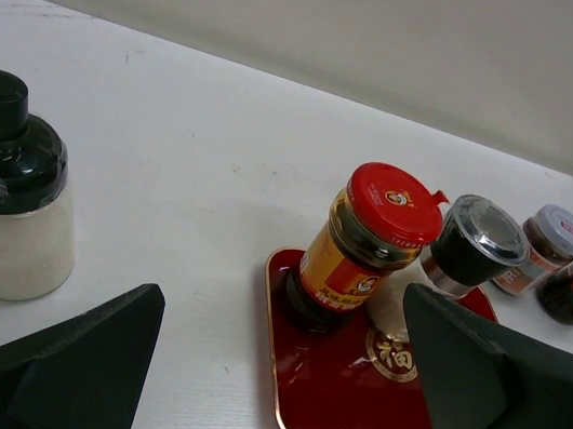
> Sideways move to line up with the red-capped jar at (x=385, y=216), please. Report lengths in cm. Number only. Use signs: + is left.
-5.7
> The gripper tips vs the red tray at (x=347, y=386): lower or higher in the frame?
higher
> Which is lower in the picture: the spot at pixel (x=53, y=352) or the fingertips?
the spot at pixel (x=53, y=352)
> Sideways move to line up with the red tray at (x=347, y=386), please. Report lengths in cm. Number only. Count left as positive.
-4.6
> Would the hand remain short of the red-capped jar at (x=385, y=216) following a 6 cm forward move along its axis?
yes
